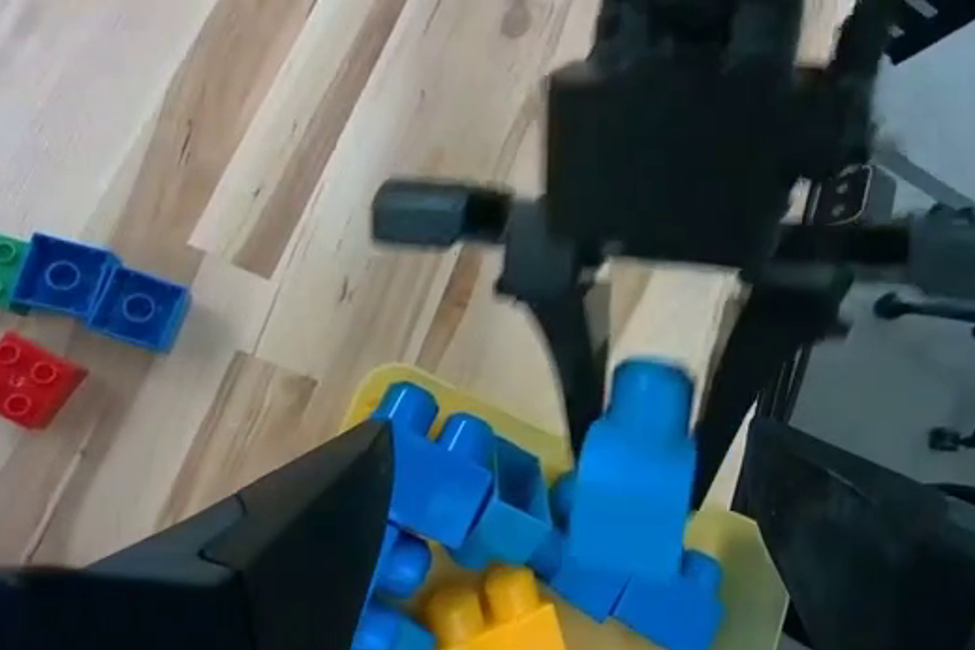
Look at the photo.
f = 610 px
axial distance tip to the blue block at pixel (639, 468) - 2.4 inches.
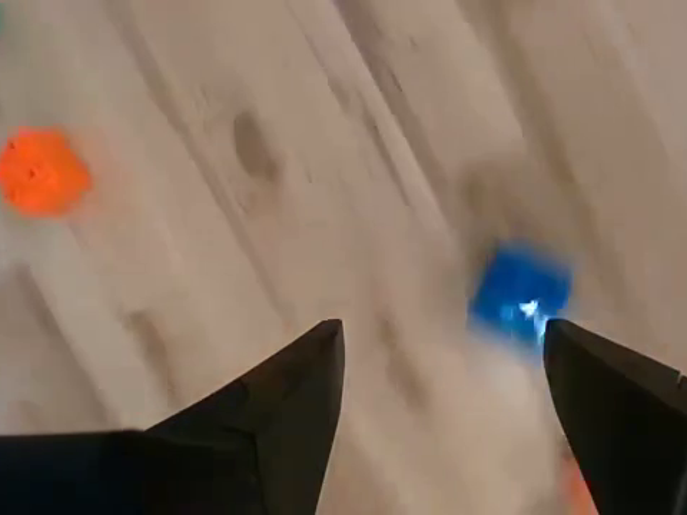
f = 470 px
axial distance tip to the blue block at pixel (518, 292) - 2.6 inches.
